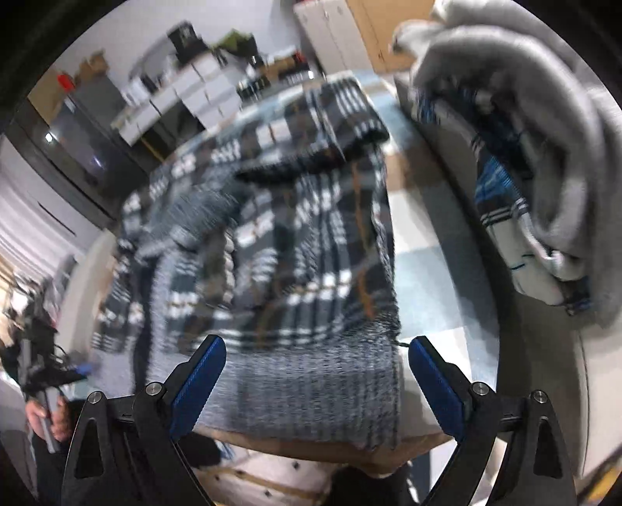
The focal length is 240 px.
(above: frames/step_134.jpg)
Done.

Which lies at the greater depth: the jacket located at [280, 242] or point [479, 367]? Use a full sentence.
Out of the jacket located at [280, 242] and point [479, 367], the one further from the camera is the jacket located at [280, 242].
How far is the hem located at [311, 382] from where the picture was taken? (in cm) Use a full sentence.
From the viewpoint of this photo, the hem located at [311, 382] is 12.7 cm away.
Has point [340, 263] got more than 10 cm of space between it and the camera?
Yes
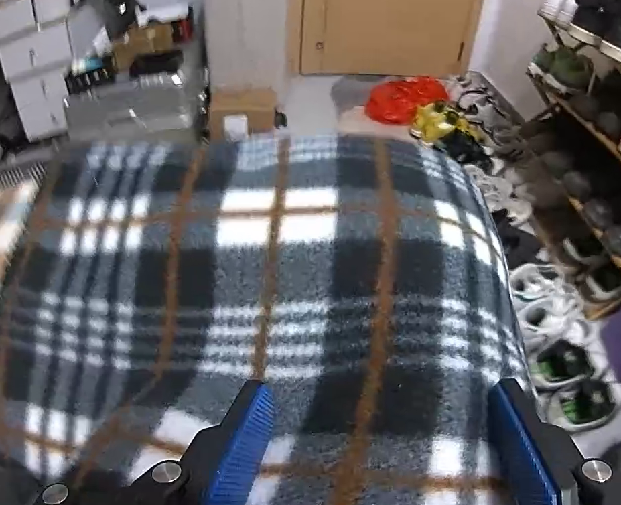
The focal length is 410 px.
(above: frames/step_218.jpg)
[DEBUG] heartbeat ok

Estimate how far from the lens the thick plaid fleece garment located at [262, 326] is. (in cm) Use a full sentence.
In camera coordinates, the thick plaid fleece garment located at [262, 326] has a depth of 13.7 cm.
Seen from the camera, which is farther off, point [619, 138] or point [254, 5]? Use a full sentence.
Of the two, point [619, 138] and point [254, 5], the farther is point [254, 5].
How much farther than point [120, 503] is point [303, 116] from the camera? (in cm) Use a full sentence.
Point [303, 116] sits deeper in the scene than point [120, 503], by 152.1 cm.
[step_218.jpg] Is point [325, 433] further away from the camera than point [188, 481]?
Yes
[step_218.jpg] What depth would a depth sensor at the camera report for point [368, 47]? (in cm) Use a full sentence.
The camera's distance to point [368, 47] comes out to 186.7 cm.
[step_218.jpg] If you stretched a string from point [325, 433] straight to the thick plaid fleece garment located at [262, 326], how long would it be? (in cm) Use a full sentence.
Measured point to point, point [325, 433] and the thick plaid fleece garment located at [262, 326] are 4.4 cm apart.
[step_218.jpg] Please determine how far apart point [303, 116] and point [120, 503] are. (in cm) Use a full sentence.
Going straight from point [303, 116] to point [120, 503] covers 163.1 cm.
